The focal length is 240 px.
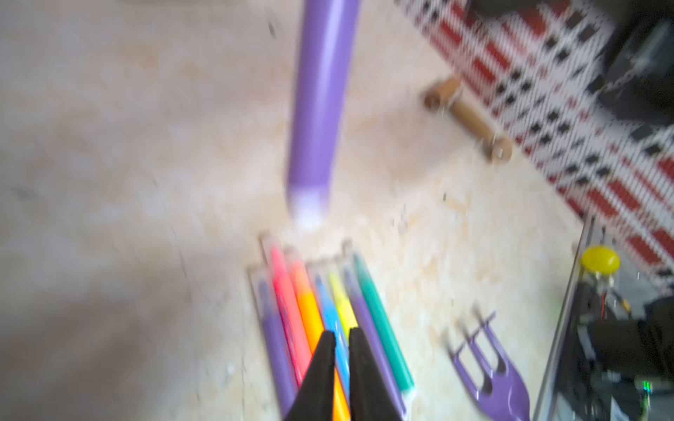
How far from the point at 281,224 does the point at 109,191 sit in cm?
13.7

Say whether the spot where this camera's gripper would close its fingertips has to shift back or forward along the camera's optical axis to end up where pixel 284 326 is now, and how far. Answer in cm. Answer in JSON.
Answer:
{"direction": "forward", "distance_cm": 9.5}

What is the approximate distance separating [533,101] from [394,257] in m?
0.498

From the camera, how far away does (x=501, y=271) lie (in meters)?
0.330

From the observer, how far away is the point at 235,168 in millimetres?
238

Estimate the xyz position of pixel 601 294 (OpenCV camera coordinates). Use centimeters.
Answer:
(42.2, 13.0, 38.1)

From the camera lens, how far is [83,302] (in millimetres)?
157

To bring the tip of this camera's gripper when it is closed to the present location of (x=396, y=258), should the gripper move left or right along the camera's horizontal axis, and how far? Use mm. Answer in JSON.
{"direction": "right", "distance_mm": 64}

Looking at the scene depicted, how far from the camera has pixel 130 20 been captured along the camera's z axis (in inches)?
10.29

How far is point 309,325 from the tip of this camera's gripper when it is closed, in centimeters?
11.0

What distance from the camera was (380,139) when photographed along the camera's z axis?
344mm

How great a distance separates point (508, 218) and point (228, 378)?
1.408ft

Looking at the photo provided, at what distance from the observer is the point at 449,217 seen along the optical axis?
333 millimetres

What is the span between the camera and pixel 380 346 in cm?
21.0

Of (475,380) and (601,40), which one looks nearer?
(475,380)

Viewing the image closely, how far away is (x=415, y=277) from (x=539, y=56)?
514 mm

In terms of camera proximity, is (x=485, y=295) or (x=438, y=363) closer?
(x=438, y=363)

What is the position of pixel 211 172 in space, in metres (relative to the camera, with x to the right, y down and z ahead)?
(-0.124, -0.032, 0.227)

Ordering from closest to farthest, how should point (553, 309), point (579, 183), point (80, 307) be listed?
point (80, 307) < point (553, 309) < point (579, 183)

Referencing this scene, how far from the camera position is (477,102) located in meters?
0.531

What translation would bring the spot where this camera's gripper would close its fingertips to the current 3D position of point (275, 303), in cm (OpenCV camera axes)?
(-5.5, 2.5, 10.5)

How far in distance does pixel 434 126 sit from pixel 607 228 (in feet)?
1.490

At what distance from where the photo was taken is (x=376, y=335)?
21.2 centimetres

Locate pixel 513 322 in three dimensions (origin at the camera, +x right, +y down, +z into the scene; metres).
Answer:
(0.219, 0.135, 0.299)

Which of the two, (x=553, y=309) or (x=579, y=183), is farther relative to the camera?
(x=579, y=183)

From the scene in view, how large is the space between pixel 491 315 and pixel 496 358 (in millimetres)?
43

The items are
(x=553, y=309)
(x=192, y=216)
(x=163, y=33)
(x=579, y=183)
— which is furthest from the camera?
(x=579, y=183)
